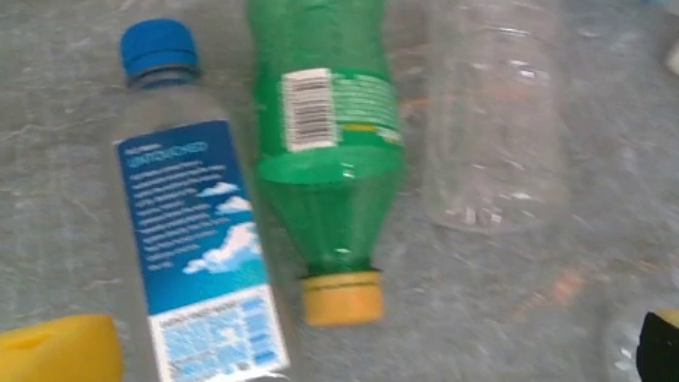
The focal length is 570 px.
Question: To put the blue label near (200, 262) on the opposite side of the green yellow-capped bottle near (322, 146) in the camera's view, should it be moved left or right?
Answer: Right

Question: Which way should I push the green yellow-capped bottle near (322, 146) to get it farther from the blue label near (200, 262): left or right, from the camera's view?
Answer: Right

